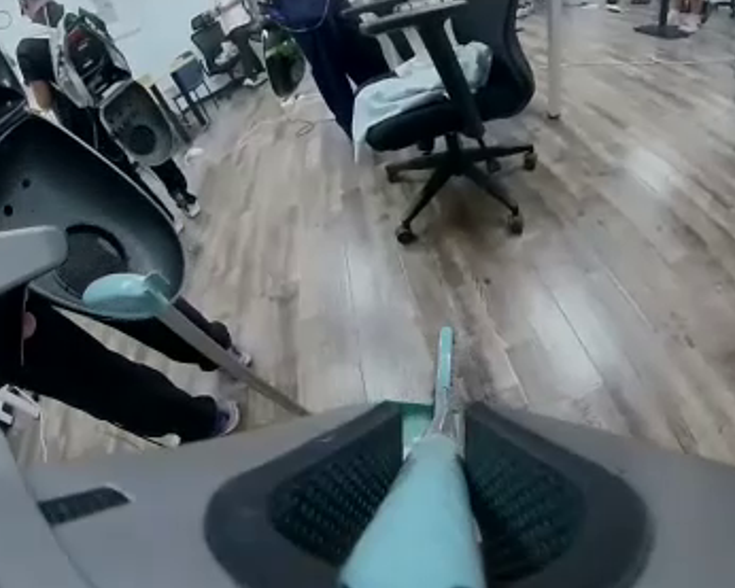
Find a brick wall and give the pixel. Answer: This photo doesn't show any brick wall.
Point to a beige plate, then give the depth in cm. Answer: There isn't a beige plate in this view.
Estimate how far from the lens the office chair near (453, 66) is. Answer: 62 cm
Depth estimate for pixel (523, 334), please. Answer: 82 cm
